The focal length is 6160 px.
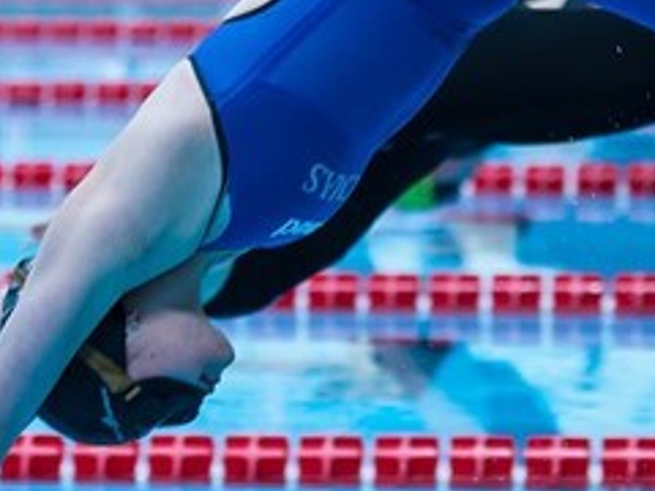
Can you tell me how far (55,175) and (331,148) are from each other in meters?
8.24

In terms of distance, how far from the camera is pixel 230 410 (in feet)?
34.5

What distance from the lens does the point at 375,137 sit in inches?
260

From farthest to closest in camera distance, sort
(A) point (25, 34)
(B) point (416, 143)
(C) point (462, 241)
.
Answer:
(A) point (25, 34) > (C) point (462, 241) > (B) point (416, 143)

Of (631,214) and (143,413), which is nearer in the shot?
(143,413)

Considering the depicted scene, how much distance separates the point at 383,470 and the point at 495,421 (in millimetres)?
751

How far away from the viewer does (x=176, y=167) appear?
20.5 ft

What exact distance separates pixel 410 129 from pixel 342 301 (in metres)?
3.41

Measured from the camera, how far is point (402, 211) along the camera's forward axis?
14.1 m

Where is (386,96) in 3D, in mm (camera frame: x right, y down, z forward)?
(62, -157, 6506)

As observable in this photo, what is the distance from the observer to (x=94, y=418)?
6.49m

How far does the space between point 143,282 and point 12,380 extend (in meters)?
0.24

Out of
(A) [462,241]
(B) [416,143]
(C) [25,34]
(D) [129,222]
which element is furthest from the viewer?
(C) [25,34]

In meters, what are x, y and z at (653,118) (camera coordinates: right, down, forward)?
(0.48, -0.19, 9.04)

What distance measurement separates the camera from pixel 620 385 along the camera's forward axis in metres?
10.8

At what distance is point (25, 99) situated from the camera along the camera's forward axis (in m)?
17.4

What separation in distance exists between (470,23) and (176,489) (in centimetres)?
312

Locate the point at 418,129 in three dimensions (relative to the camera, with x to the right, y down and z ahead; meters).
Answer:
(0.13, -0.16, 8.72)

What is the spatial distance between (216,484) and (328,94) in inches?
127

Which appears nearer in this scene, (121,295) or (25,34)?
(121,295)

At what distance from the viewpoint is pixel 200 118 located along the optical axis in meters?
6.32

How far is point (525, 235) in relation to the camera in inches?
531

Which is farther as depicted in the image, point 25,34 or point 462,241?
point 25,34
